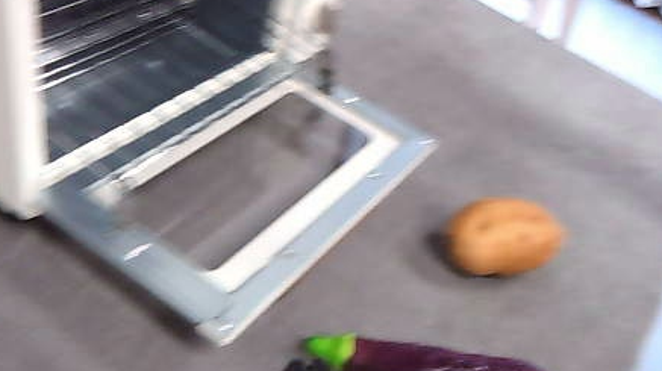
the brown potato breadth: 6.0 cm
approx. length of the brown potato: 9.3 cm
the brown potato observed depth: 52.6 cm
